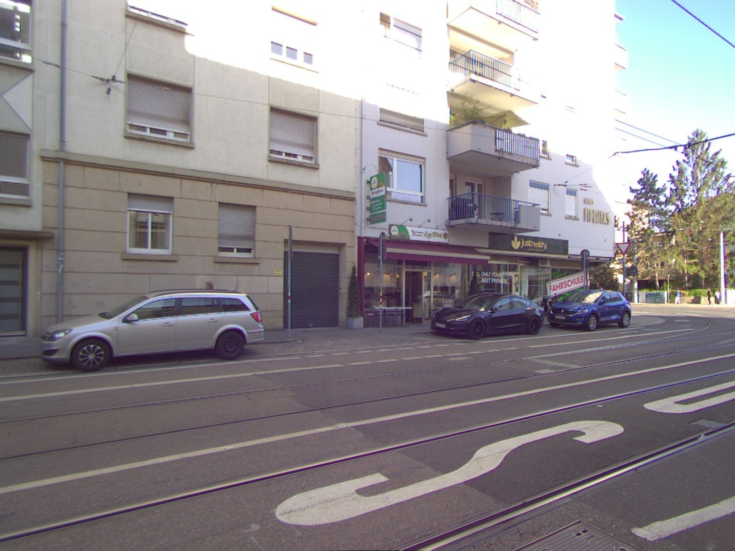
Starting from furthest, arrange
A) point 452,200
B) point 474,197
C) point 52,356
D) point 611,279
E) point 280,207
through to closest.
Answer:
point 611,279 → point 474,197 → point 452,200 → point 280,207 → point 52,356

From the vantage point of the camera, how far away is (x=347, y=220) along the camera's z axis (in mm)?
16541

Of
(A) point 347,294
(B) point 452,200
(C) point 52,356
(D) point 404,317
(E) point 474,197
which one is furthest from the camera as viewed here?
(E) point 474,197

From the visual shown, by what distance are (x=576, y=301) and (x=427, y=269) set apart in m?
6.07

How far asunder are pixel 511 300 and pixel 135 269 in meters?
12.4

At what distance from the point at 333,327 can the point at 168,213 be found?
20.2 feet

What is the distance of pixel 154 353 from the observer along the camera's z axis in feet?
33.8

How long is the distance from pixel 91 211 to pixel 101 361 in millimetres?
5098

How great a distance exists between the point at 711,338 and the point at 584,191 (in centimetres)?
1359

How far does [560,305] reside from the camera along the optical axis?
59.0 feet

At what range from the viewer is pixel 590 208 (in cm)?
2501

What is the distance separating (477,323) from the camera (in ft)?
48.2

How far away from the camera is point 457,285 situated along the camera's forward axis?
20.7m

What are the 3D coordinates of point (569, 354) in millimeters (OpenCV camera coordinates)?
(4400, 1645, 9767)

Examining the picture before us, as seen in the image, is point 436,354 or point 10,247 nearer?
point 436,354

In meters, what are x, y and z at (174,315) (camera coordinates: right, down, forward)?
(-4.13, 0.82, 9.73)

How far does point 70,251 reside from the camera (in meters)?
12.0

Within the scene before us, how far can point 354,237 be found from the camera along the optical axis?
16733mm

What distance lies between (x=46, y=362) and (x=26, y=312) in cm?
323

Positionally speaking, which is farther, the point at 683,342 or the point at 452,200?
the point at 452,200

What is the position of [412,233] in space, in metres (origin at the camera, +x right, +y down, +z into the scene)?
(1.81, -1.60, 18.13)

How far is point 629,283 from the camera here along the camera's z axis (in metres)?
57.6

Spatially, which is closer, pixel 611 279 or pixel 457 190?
pixel 457 190
